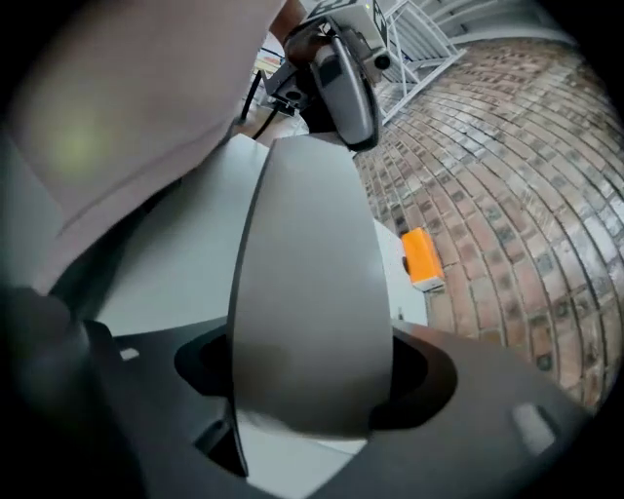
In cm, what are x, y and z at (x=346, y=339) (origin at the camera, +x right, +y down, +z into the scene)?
(1.7, 4.6, 6.3)

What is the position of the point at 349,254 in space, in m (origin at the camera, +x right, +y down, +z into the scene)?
(0.022, 0.006, 0.084)

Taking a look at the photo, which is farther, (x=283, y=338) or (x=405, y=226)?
(x=405, y=226)

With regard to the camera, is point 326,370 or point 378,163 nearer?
point 326,370

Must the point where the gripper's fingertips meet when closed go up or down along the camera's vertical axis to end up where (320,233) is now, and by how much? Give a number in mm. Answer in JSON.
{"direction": "up", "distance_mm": 60}

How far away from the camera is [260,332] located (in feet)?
0.213

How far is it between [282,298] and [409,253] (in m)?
0.429

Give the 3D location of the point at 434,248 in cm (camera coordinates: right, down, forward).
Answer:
(38.5, 0.9, 38.6)

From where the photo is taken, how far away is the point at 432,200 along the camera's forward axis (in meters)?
0.466

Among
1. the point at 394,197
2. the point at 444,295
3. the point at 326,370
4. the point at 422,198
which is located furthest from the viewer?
the point at 394,197

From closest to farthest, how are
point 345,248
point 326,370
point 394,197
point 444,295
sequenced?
1. point 326,370
2. point 345,248
3. point 444,295
4. point 394,197

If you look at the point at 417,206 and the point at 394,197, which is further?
the point at 394,197

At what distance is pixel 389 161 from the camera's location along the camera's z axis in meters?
0.818

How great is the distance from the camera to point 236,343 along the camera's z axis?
0.063 m

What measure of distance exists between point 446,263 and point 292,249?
0.492 m

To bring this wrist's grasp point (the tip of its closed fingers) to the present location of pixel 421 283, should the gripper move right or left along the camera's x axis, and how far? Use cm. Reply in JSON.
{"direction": "right", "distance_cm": 29.5}

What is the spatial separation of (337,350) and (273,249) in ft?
0.212

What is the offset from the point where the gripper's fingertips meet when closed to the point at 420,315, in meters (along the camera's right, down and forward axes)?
(0.298, 0.136, 0.214)

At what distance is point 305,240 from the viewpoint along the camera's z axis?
8.8cm

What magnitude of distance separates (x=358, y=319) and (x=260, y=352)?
5.1 centimetres

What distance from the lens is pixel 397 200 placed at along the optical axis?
63.7 cm

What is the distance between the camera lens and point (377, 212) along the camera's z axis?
2.380 ft

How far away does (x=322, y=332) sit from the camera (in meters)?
0.065

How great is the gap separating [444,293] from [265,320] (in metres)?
0.481

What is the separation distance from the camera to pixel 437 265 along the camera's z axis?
12.95 inches

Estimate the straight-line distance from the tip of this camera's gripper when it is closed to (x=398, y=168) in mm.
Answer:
935
